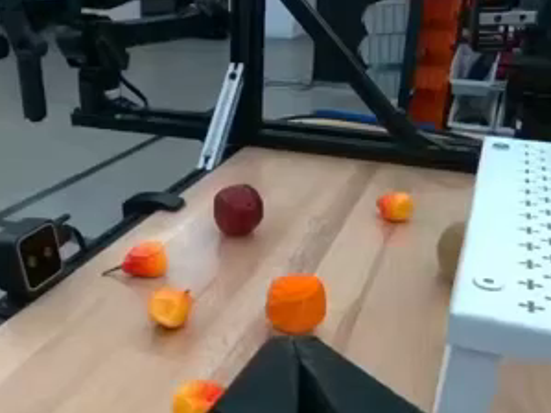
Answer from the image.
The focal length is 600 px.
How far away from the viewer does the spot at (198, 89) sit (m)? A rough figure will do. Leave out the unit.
4.00
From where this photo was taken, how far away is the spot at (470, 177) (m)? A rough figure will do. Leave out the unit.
0.73
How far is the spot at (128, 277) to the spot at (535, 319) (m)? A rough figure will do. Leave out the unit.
0.36
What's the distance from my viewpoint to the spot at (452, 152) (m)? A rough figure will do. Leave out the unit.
0.75
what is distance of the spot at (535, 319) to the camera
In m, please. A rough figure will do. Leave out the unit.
0.18
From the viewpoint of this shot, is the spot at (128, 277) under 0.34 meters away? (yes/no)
no
